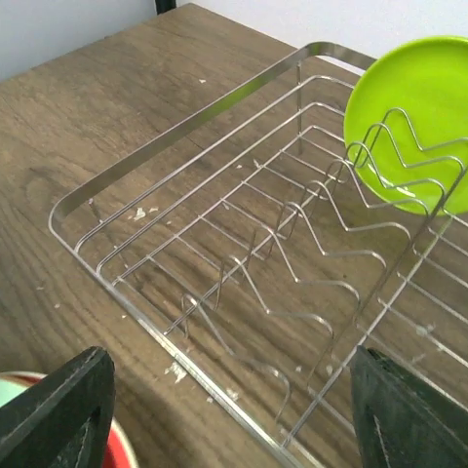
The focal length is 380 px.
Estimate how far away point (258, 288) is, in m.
0.330
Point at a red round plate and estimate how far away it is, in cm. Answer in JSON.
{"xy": [119, 452], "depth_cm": 21.2}
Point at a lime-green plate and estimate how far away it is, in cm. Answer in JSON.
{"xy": [459, 92], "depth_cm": 30.4}
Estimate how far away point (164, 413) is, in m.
0.269
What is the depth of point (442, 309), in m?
0.313
